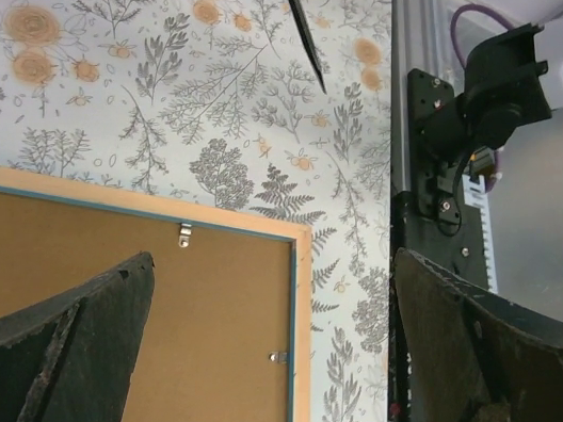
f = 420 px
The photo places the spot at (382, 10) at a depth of 55.0 cm.
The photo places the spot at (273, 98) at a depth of 42.3 cm.
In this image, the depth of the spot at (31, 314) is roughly 8.9 cm.
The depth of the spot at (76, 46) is 35.0 cm.
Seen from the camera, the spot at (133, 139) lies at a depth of 34.6 cm.
